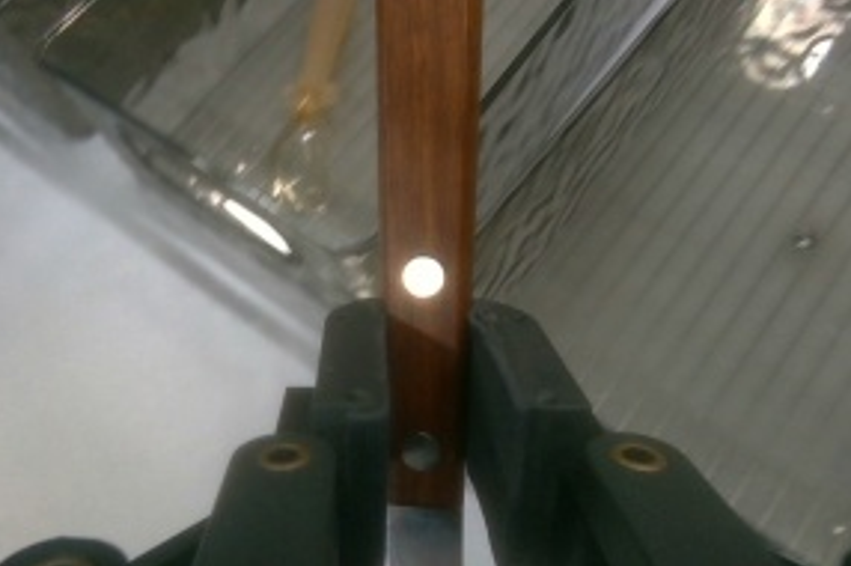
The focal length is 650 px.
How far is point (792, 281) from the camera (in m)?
0.238
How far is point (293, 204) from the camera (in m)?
0.278
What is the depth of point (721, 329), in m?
0.234
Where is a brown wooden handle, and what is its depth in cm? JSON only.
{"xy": [441, 102], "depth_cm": 8.1}
